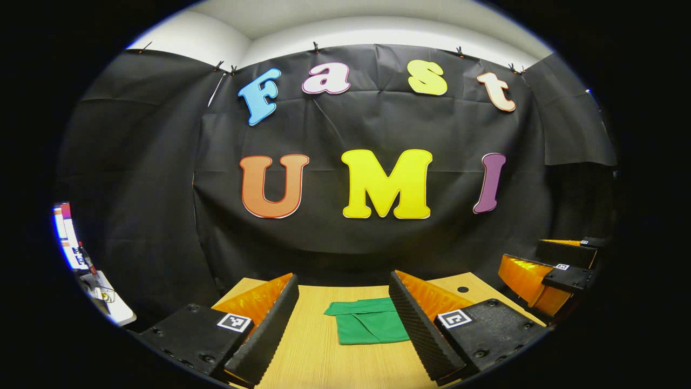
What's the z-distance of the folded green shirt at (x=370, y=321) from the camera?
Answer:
Roughly 37.8 centimetres.
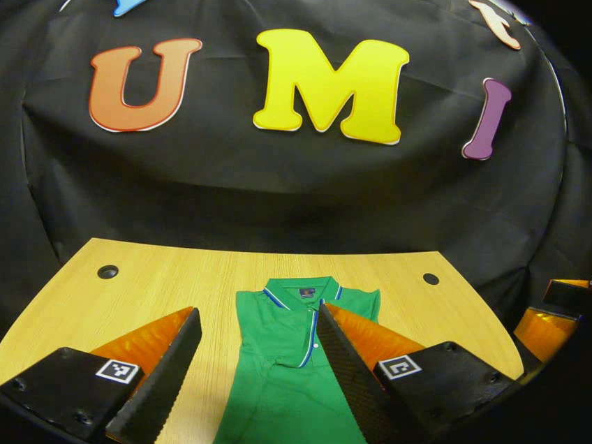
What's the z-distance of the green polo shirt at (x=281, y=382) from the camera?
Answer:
Roughly 24.1 centimetres.
